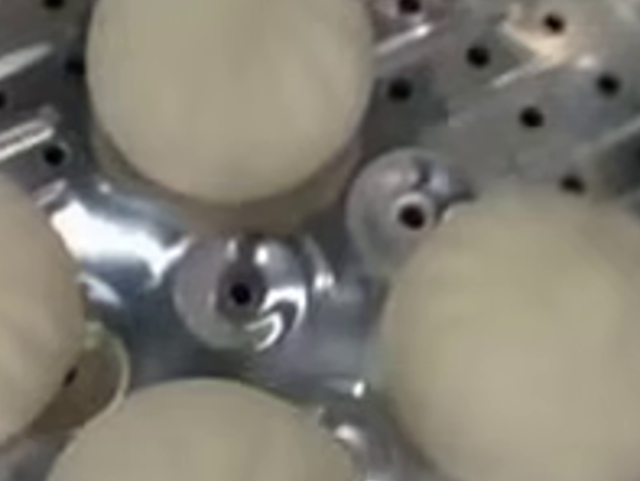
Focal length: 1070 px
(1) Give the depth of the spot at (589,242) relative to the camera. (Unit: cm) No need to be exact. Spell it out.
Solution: Twenty-five centimetres
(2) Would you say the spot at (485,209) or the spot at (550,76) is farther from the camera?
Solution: The spot at (550,76)
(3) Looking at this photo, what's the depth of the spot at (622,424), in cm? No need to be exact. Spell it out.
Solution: Twenty-five centimetres
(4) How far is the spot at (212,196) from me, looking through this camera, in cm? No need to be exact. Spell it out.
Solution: Twenty-eight centimetres
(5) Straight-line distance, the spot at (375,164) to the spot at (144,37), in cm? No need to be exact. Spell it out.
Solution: Seven centimetres
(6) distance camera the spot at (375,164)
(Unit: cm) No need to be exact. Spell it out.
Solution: Thirty centimetres
